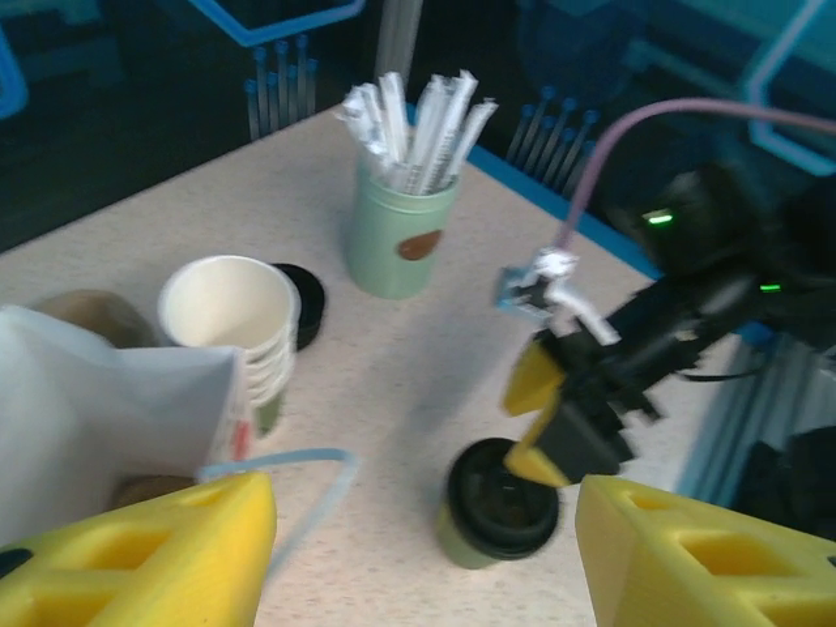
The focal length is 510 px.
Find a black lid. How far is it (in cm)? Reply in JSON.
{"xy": [506, 515], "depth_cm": 35.6}
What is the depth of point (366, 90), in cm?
46.5
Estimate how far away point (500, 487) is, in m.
0.37
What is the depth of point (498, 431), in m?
0.53
